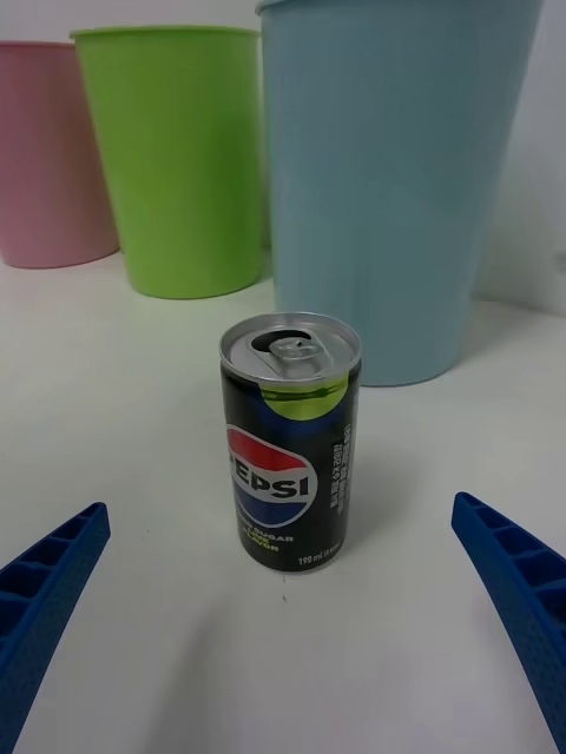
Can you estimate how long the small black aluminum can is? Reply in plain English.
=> Around 0.112 m, longest side.
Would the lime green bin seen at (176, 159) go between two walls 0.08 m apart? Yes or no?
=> no
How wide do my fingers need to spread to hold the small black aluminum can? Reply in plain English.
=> Something like 0.049 m.
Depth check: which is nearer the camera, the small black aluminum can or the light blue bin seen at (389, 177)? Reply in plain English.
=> The small black aluminum can, I think.
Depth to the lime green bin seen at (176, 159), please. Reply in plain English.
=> Close to 0.390 m.
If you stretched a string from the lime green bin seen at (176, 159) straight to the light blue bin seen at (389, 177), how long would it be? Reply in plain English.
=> approx 0.218 m
